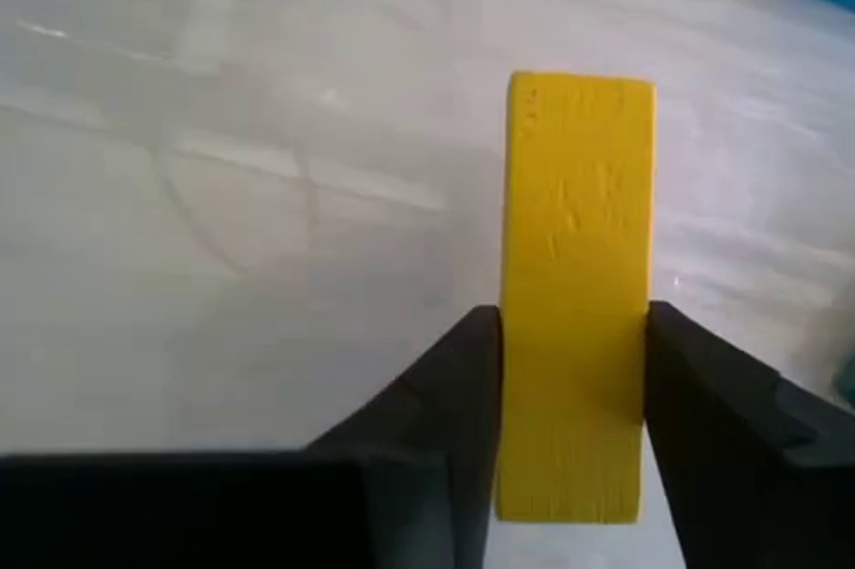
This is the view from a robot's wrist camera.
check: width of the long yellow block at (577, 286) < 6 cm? yes
